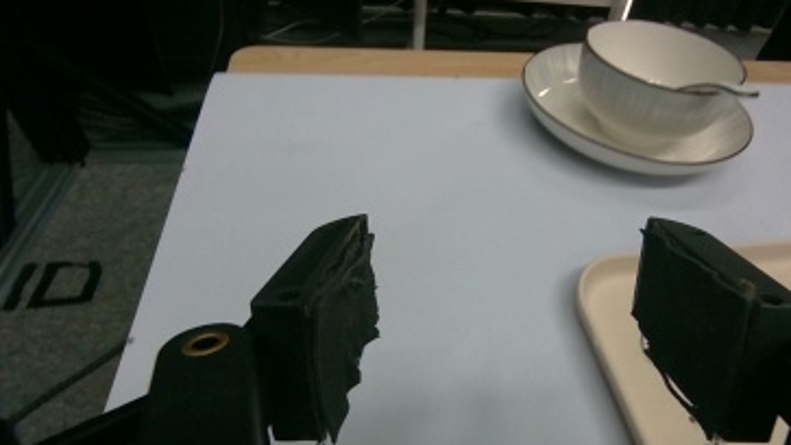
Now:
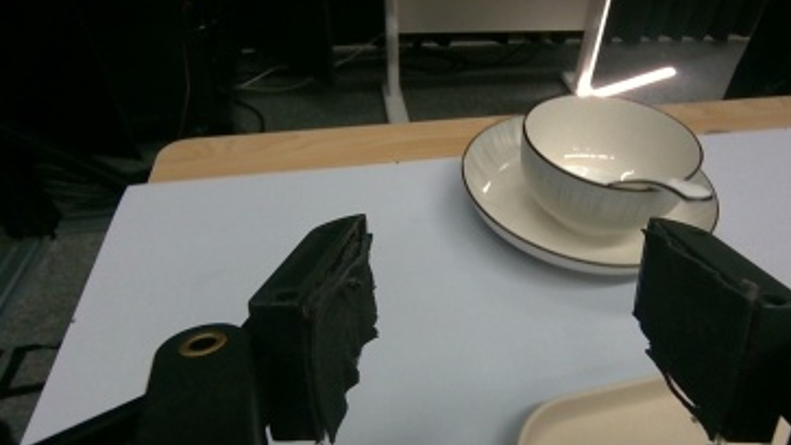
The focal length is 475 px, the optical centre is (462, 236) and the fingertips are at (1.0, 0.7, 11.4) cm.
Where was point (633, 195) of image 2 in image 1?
[686, 98]
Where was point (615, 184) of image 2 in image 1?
[672, 87]
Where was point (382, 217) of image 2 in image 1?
[446, 119]
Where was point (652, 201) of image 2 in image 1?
[703, 104]
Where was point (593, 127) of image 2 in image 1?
[649, 47]
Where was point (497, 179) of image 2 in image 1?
[554, 93]
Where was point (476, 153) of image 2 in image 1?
[533, 71]
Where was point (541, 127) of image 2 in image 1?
[602, 41]
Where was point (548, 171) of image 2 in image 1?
[608, 77]
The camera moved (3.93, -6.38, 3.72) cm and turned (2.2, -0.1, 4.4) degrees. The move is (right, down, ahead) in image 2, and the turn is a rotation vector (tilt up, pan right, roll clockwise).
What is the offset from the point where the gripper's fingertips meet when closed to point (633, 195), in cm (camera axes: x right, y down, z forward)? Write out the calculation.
Match in image 1: (686, 98)
Lens distortion: small
Corrected for the turn = (686, 98) rotated by (-2.2, 0.1, -4.4) degrees = (674, 101)
Shift in y = 101 - 195 = -94 px
Pixels from centre = 101 - 236 = -135 px
Depth = (focal length · move down - pixels from centre · move ahead) / shift = (475 · (-6.38) - (-135) · 3.72) / (-94) = (-3030.5 - (-502.2)) / (-94) = -2528.3 / (-94) = 26.9 cm
Right of the camera = (x - centre x) · depth / focal length = (633 - 462) · 26.9 / 475 = 9.7 cm
Down from the camera = (y - centre y) · depth / focal length = (195 - 236) · 26.9 / 475 = -2.3 cm
Offset = (right, down, depth) - fingertips = (9.7, -2.3, 26.9) - (1.0, 0.7, 11.4) = (8.7, -3.0, 15.5) cm
If I closed now, would that point be between the fingertips? no
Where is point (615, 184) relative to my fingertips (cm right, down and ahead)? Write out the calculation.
Match in image 1: (672, 87)
Lens distortion: small
Corrected for the turn = (672, 87) rotated by (-2.2, 0.1, -4.4) degrees = (659, 91)
Shift in y = 91 - 184 = -93 px
Pixels from centre = 91 - 236 = -145 px
Depth = (focal length · move down - pixels from centre · move ahead) / shift = (475 · (-6.38) - (-145) · 3.72) / (-93) = (-3030.5 - (-539.4)) / (-93) = -2491.1 / (-93) = 26.8 cm
Right of the camera = (x - centre x) · depth / focal length = (615 - 462) · 26.8 / 475 = 8.6 cm
Down from the camera = (y - centre y) · depth / focal length = (184 - 236) · 26.8 / 475 = -2.9 cm
Offset = (right, down, depth) - fingertips = (8.6, -2.9, 26.8) - (1.0, 0.7, 11.4) = (7.6, -3.6, 15.4) cm
If I closed now, would that point be between the fingertips? no
